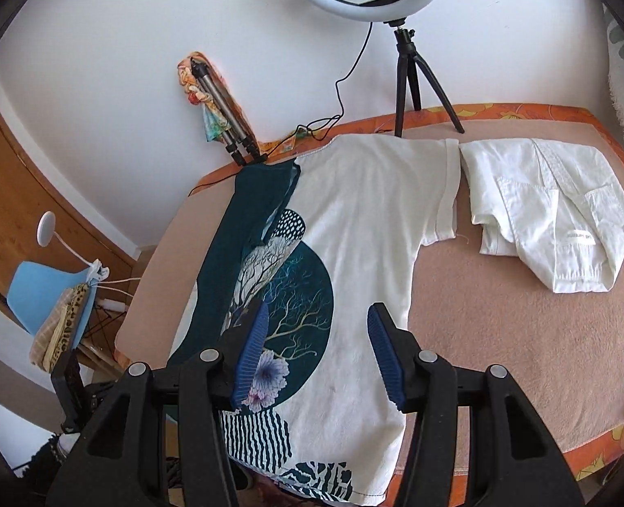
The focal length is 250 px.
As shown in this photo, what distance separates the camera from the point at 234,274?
38.0 centimetres

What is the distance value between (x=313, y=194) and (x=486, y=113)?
0.394 m

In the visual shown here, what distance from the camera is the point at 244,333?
3.58 inches

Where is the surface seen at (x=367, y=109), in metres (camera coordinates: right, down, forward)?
(0.122, -0.320, 0.482)

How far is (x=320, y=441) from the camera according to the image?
196 mm

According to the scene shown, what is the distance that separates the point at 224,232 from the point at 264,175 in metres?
0.145

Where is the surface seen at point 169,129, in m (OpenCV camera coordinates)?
(-0.449, -0.383, 0.623)

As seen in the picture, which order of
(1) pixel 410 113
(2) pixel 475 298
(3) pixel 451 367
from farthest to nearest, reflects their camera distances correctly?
(1) pixel 410 113
(2) pixel 475 298
(3) pixel 451 367

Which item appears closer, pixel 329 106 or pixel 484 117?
pixel 484 117

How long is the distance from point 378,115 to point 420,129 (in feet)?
0.444

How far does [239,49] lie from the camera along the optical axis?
39.6cm

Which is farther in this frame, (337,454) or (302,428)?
(302,428)

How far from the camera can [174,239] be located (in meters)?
0.596

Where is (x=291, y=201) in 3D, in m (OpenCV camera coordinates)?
(-0.036, -0.089, 0.426)

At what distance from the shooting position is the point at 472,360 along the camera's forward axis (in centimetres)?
18.2

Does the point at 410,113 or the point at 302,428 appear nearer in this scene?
the point at 302,428

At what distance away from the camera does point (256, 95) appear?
1.647ft

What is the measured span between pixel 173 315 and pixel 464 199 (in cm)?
51.3

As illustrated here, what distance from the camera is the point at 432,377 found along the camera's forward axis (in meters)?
0.067

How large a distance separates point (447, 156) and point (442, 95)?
122 millimetres

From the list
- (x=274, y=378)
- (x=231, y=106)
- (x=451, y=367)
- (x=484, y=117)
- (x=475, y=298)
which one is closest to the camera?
(x=451, y=367)

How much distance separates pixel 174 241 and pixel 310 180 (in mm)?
405

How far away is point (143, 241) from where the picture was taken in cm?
144.0
